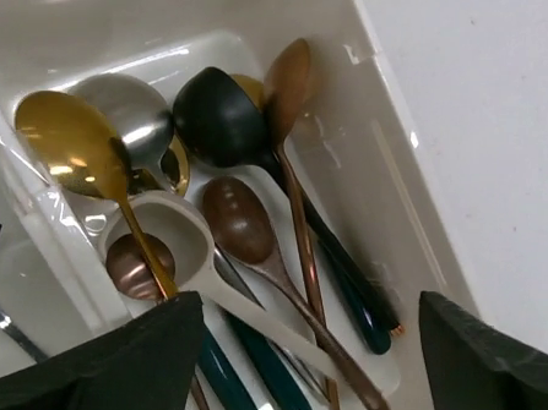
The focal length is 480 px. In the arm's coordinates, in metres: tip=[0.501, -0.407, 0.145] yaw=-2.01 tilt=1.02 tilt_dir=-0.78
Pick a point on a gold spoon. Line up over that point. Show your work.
Gold spoon: pixel (64, 134)
Going straight down, the gripper lands at: (223, 291)
Gap right in the picture ≈ -0.069 m
Gap up in the picture ≈ 0.067 m
Picture right, in the arm's axes = (cos(yaw), sin(yaw)) = (cos(-2.01), sin(-2.01)) = (-0.425, -0.905)
Picture up, in the arm's axes = (-sin(yaw), cos(yaw)) = (0.905, -0.425)
Move = gap right × picture right + gap up × picture up = -0.069 × (-0.425, -0.905) + 0.067 × (0.905, -0.425) = (0.090, 0.034) m
Goal = tip + move = (0.501, -0.407) + (0.090, 0.034) = (0.591, -0.373) m
Length of the move = √(0.090² + 0.034²) = 0.096 m
Lined up before moving (within 0.02 m)? 0.096 ≥ 0.02, so no
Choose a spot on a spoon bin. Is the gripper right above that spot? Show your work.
Spoon bin: pixel (384, 134)
Going straight down, the gripper lands at: (223, 291)
Gap right in the picture ≈ 0.056 m
Gap up in the picture ≈ 0.069 m
Picture right, in the arm's axes = (cos(yaw), sin(yaw)) = (cos(-2.01), sin(-2.01)) = (-0.425, -0.905)
Picture up, in the arm's axes = (-sin(yaw), cos(yaw)) = (0.905, -0.425)
Move = gap right × picture right + gap up × picture up = 0.056 × (-0.425, -0.905) + 0.069 × (0.905, -0.425) = (0.039, -0.080) m
Goal = tip + move = (0.501, -0.407) + (0.039, -0.080) = (0.540, -0.487) m
Length of the move = √(0.039² + (-0.080)²) = 0.089 m
Lined up (within 0.02 m)? 0.089 ≥ 0.02, so no
